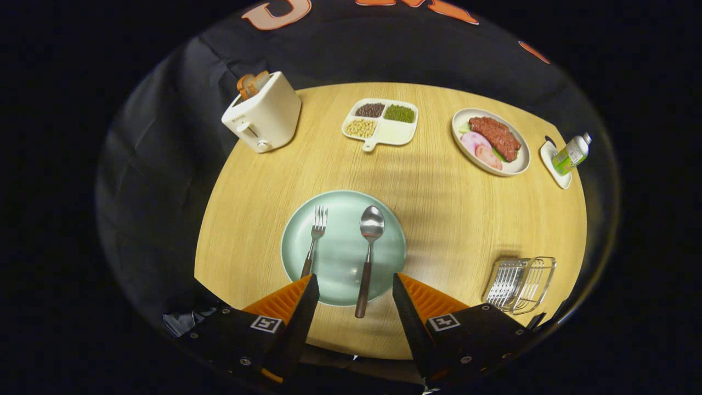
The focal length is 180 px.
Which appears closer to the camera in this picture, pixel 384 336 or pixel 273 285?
pixel 384 336

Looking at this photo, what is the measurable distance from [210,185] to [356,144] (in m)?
0.829

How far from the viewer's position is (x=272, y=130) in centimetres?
34.9

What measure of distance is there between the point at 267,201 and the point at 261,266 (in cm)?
16.6

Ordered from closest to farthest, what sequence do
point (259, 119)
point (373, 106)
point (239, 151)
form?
1. point (259, 119)
2. point (373, 106)
3. point (239, 151)

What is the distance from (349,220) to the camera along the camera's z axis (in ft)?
1.020

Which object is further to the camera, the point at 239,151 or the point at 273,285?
the point at 239,151

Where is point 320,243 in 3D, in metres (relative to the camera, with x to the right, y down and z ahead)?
(-0.063, 0.079, 0.307)

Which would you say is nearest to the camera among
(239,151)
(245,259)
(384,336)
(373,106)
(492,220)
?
(384,336)

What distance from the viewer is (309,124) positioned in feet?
1.446

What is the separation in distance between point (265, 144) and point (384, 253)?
381 mm

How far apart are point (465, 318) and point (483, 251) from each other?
255 mm

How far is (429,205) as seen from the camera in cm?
30.2

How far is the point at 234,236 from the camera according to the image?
357 mm

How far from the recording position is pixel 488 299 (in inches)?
7.68

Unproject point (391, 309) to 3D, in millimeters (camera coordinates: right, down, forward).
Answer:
(62, 205, 254)

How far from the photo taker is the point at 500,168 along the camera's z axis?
278 millimetres

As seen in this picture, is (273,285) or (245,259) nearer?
(273,285)

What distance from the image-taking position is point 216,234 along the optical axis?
371 millimetres

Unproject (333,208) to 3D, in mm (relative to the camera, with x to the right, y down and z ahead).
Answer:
(-41, 7, 322)

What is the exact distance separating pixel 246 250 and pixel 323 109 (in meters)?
0.483

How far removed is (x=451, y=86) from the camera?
45.0cm

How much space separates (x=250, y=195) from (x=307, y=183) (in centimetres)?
16.1
